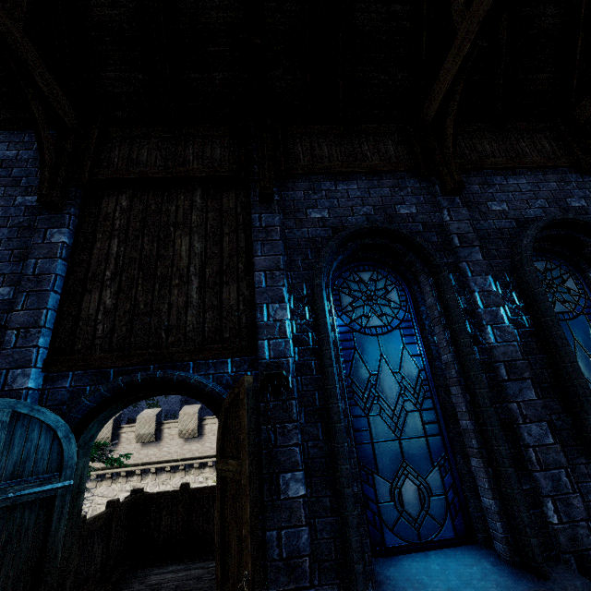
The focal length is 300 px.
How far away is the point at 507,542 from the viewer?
303 centimetres

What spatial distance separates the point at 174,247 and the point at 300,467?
132 inches

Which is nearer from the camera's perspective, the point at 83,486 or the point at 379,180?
the point at 83,486

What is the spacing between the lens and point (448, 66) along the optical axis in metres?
4.45

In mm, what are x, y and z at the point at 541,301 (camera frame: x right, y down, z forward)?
(3286, 80, 3945)

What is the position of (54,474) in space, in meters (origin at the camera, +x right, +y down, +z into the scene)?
(-2.48, 1.84, 3.04)

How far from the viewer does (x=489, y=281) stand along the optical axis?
13.9ft

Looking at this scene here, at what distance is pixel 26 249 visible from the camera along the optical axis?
160 inches

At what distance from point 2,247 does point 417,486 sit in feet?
20.6

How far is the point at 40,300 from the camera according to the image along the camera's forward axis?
12.3 ft

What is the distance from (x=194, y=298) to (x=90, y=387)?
1577 millimetres

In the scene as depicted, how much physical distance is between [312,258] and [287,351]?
142cm

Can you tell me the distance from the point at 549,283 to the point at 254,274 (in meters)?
4.77

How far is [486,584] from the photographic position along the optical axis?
2.78 meters

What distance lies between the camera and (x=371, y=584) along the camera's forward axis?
2.84 meters

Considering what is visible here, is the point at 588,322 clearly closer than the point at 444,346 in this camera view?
No

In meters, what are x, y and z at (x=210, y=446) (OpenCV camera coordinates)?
(-6.24, 11.03, 21.59)

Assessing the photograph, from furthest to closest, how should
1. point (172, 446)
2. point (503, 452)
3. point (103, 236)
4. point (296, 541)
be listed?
point (172, 446) → point (103, 236) → point (503, 452) → point (296, 541)

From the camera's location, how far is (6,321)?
368 centimetres

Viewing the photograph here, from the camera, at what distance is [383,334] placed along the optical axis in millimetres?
4309

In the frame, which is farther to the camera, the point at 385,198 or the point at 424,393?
the point at 385,198

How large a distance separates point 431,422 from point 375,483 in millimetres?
1065

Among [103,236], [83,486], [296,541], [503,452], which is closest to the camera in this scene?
[296,541]
